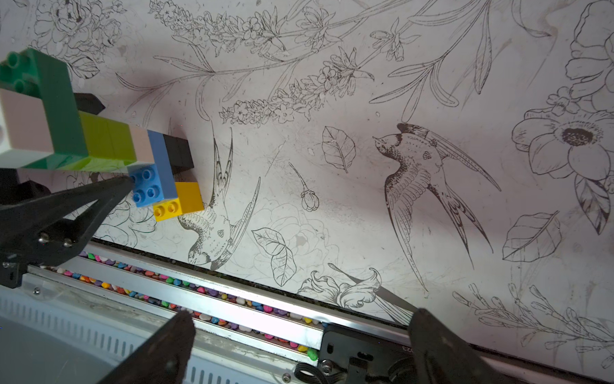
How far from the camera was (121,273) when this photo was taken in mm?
287

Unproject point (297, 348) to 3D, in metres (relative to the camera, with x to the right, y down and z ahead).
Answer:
(-0.011, 0.163, 0.258)

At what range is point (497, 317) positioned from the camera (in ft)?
0.747

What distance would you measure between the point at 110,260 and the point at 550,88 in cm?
51.1

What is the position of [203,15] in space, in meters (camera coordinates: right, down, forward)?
(-0.120, -0.189, 0.262)

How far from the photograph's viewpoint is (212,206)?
0.268m

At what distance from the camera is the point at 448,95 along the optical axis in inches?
8.98

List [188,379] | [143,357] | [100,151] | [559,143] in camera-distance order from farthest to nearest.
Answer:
[188,379] > [559,143] > [100,151] > [143,357]

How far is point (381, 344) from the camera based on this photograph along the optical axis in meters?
0.234

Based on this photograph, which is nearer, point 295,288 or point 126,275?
point 295,288

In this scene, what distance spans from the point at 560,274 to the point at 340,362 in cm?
22.0

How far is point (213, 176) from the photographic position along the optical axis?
0.267 m

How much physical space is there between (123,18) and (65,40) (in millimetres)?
91

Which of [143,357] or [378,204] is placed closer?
[143,357]

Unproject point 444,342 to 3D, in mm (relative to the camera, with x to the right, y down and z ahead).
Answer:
(44, 45, 76)

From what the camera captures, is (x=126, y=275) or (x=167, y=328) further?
(x=126, y=275)

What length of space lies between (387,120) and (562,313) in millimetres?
231

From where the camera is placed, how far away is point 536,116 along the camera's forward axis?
218 millimetres

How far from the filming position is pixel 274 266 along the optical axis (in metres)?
0.259

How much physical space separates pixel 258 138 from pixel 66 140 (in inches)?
6.01

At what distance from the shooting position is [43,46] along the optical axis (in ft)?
0.972

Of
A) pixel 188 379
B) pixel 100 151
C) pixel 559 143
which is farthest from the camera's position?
pixel 188 379

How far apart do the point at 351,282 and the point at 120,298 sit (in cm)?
29.0
